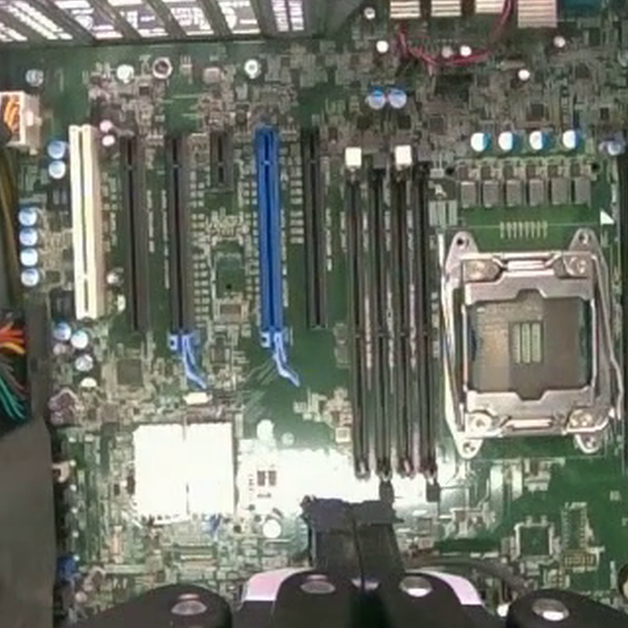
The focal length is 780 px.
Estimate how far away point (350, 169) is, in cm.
34.8
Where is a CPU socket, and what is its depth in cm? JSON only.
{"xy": [528, 326], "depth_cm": 35.2}
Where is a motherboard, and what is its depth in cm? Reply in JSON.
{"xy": [336, 267], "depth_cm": 35.5}
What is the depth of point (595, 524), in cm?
35.7
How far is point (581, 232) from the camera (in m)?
0.353
